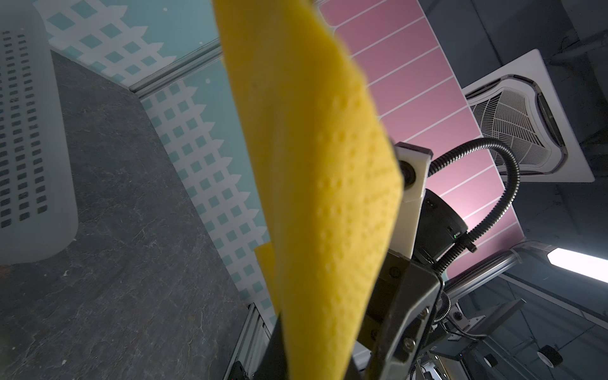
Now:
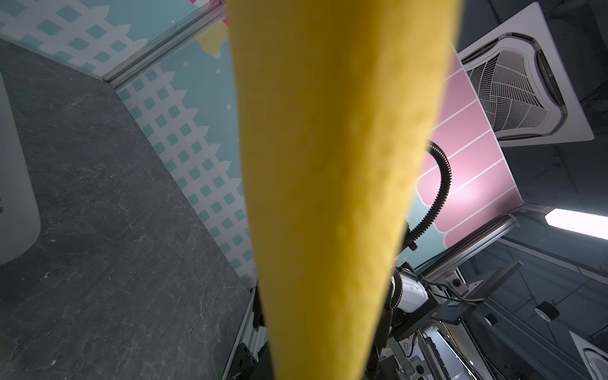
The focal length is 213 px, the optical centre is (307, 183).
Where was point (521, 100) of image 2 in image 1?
[522, 138]
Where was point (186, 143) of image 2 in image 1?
[200, 154]
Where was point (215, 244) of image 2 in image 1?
[218, 256]
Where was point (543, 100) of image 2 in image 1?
[544, 139]
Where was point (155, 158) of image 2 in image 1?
[170, 166]
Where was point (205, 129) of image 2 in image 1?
[219, 142]
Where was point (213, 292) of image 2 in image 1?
[213, 305]
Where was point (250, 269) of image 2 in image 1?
[250, 284]
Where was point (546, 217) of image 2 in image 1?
[548, 255]
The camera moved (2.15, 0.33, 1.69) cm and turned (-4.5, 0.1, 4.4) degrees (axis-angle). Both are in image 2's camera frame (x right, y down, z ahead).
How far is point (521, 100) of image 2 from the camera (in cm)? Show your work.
Same point in image 1: (522, 138)
Lens distortion: small
With the camera's turn undone = (522, 138) rotated by (4.5, -0.1, -4.4) degrees = (521, 103)
Shift in y = 103 - 100 = 3 px, too small to triangulate
Estimated depth ≈ 162.4 cm
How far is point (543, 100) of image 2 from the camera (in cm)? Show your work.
Same point in image 1: (544, 139)
Lens distortion: small
With the camera's turn undone = (544, 139) rotated by (4.5, -0.1, -4.4) degrees = (544, 103)
Shift in y = 103 - 100 = 3 px, too small to triangulate
Estimated depth ≈ 151.2 cm
